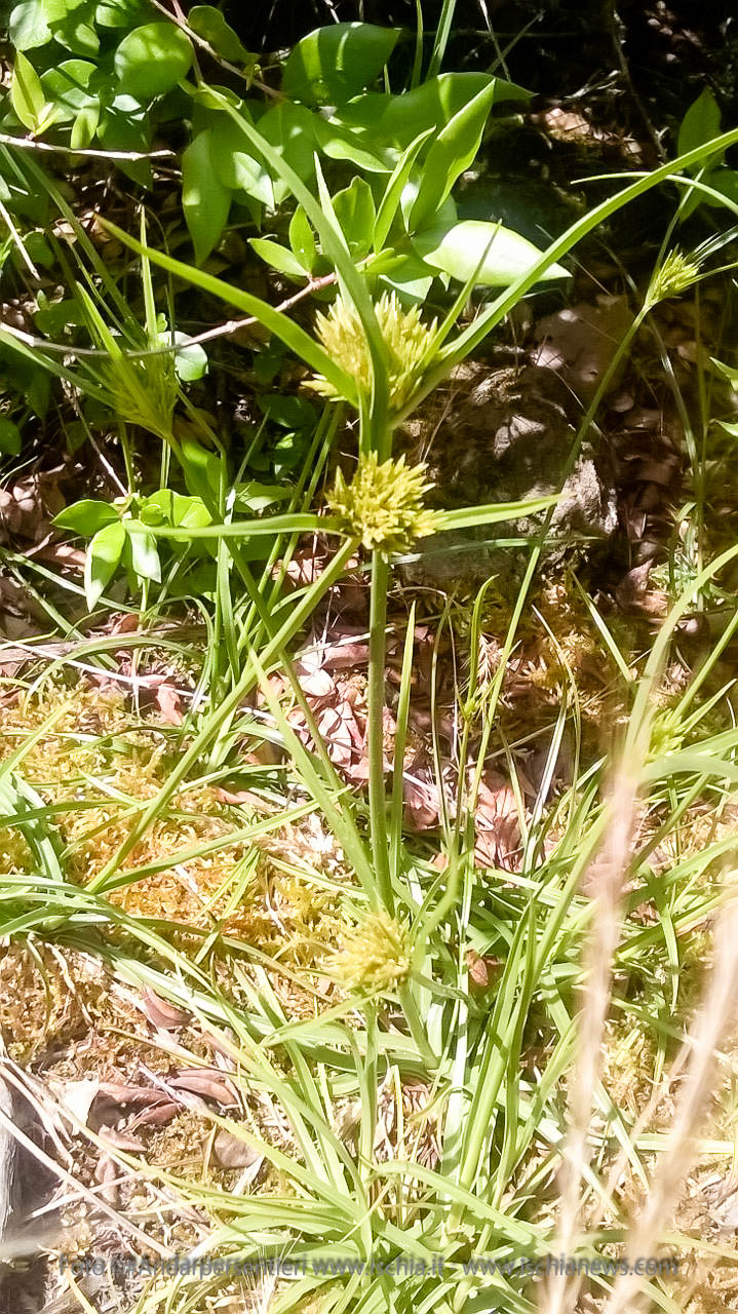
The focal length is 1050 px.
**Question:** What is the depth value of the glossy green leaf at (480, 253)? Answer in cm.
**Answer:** 29.6 centimetres from the camera.

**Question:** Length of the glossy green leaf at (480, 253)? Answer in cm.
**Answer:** 4.4 centimetres.

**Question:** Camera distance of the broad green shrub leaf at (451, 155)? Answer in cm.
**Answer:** Maybe 29.2 centimetres.

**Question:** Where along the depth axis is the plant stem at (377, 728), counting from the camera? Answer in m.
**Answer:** I'd estimate 0.253 metres.

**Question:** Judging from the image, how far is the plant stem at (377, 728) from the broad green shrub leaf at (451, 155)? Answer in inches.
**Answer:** About 6.4 inches, straight-line.

